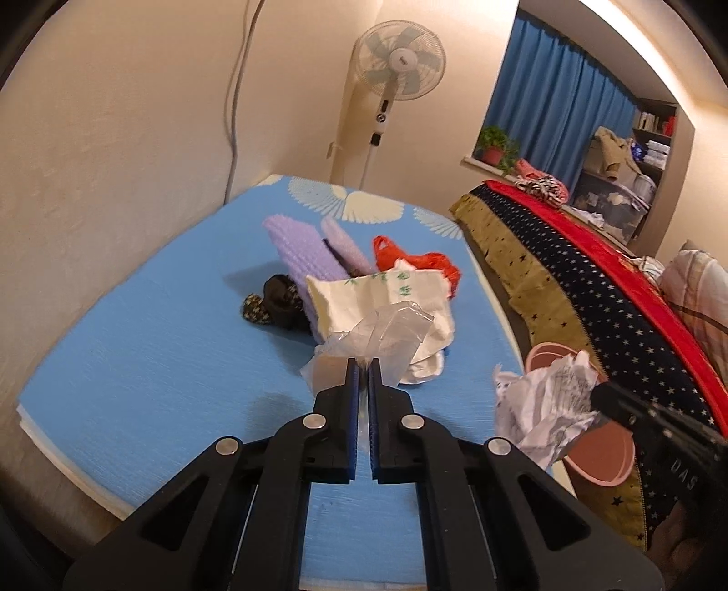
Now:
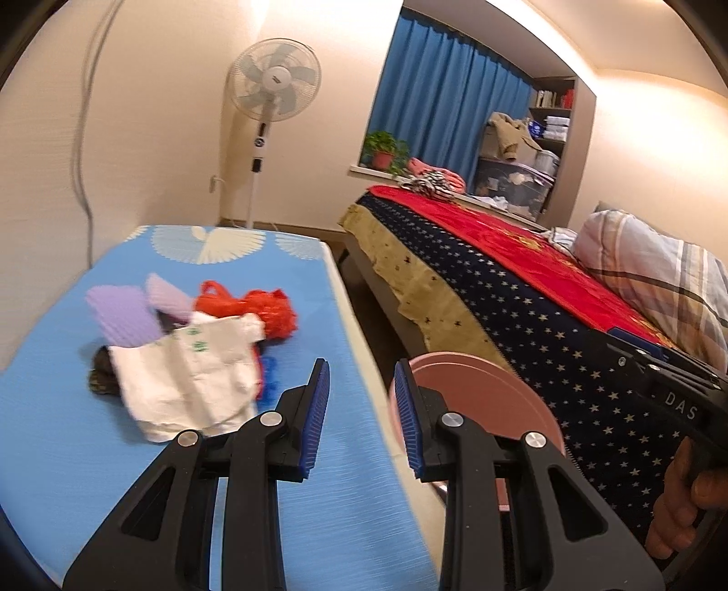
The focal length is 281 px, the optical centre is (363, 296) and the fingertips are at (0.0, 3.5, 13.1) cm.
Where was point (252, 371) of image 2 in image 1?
[447, 321]
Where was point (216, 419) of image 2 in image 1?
[411, 360]
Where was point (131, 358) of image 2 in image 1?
[324, 290]
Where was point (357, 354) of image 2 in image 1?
[505, 329]
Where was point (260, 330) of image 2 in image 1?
[449, 288]
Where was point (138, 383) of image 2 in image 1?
[331, 315]
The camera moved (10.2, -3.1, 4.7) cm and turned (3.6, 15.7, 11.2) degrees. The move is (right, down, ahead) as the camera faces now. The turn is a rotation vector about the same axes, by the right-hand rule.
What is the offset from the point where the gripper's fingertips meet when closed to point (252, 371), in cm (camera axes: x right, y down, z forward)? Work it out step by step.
Same point in image 1: (447, 321)
Lens distortion: too large to triangulate
Estimated depth ≈ 20.8 cm
Right of the camera ≈ -9.0 cm
Down from the camera ≈ 6.0 cm
From the fingertips = (right, down, depth) - fingertips = (-9.0, 6.0, 20.8) - (0.0, 3.5, 13.1) = (-9.0, 2.5, 7.7) cm
Between the fingers? no
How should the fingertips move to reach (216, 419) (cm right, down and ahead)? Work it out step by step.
Same point in image 1: (411, 360)
Lens distortion: too large to triangulate
Estimated depth ≈ 18.0 cm
Right of the camera ≈ -11.4 cm
Down from the camera ≈ 9.5 cm
From the fingertips = (right, down, depth) - fingertips = (-11.4, 9.5, 18.0) - (0.0, 3.5, 13.1) = (-11.4, 6.0, 4.9) cm
Between the fingers? no
